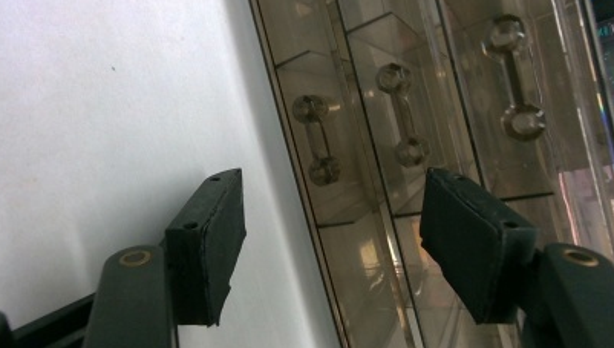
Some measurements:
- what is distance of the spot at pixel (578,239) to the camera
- 10 centimeters.
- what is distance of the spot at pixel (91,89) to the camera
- 8 centimeters.
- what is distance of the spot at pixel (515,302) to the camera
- 7 centimeters.
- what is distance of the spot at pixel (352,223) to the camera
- 13 centimeters.
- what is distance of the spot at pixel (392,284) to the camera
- 13 centimeters.
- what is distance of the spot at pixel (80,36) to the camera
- 8 centimeters.
